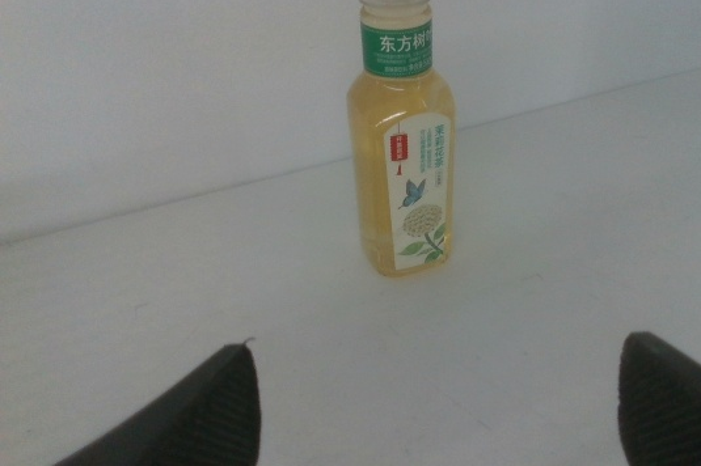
- Along the approach direction, how far must the gripper still advance to reach the bottle seen at (400, 100)?
A: 25.1 cm
B: 84.0 cm
C: 46.0 cm
- A: 25.1 cm
- Give me the in-plane correction for aiming the gripper at the bottle seen at (400, 100).
- Left 1.5 cm / up 1.9 cm
